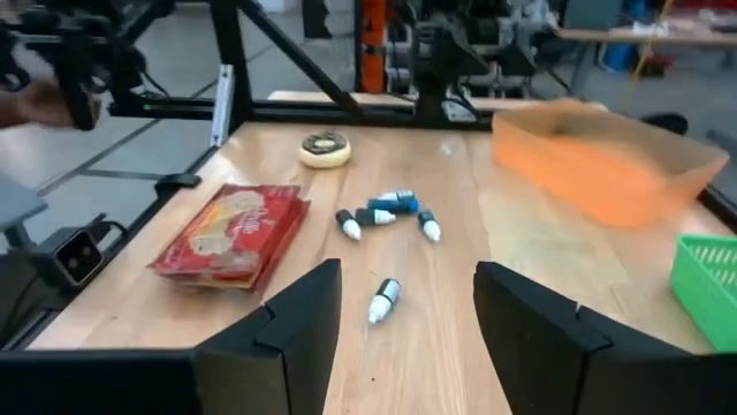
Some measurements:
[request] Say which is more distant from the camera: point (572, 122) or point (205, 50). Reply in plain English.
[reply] Point (205, 50) sits farther back.
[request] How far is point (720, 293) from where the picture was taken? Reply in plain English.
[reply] Roughly 30.4cm from the viewpoint.
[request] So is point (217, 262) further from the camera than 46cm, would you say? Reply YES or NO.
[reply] NO
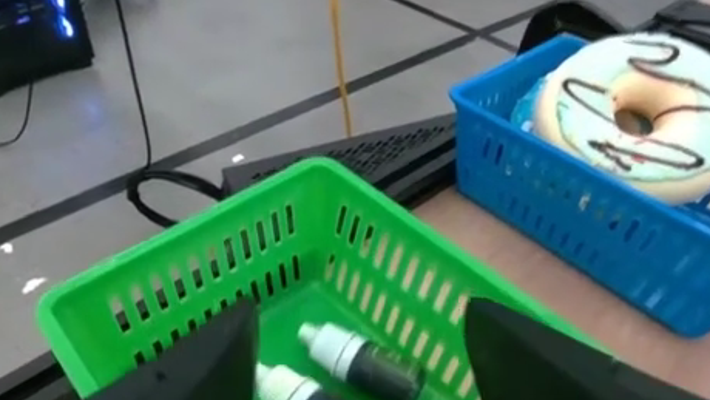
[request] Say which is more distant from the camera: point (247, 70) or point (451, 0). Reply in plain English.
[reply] Point (451, 0) sits farther back.
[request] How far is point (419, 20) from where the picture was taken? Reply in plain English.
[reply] Roughly 252.4cm from the viewpoint.
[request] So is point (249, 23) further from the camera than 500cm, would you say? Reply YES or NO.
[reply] NO
